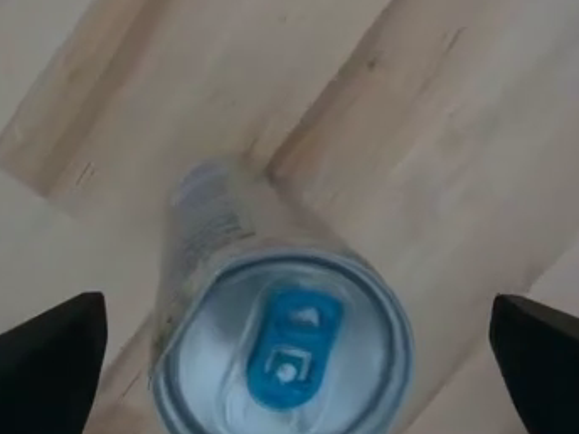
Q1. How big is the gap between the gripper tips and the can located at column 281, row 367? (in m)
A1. 0.011 m

